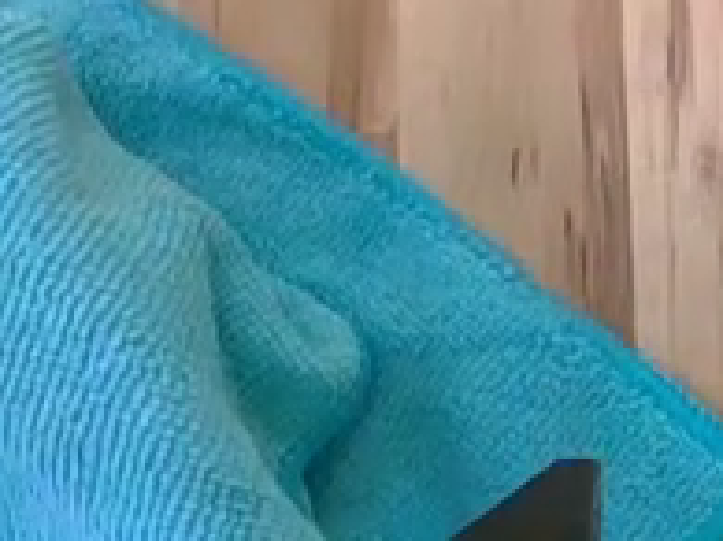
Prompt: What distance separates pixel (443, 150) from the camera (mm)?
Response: 238

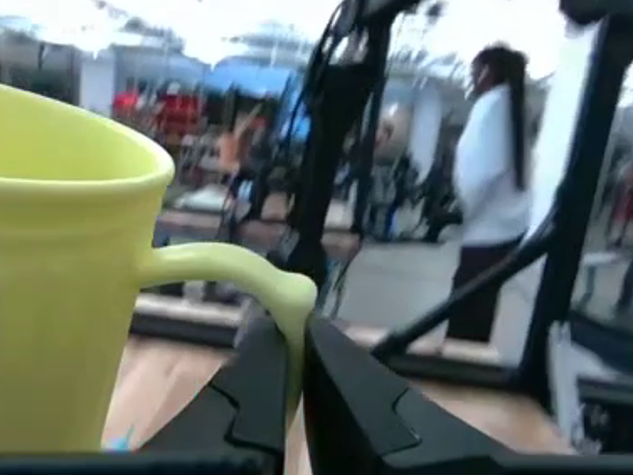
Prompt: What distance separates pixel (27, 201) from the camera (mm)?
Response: 66

